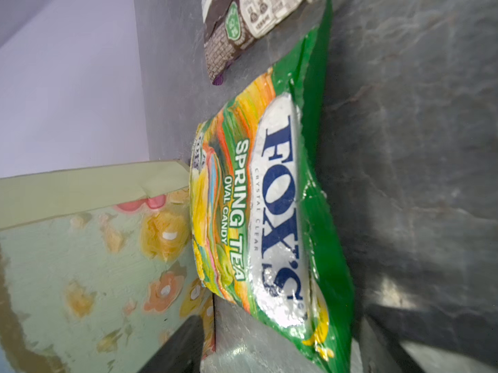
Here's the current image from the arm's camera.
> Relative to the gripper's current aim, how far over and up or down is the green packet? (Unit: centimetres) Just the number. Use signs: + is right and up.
(-0.4, 1.7)
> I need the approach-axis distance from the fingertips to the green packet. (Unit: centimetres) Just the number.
2.1
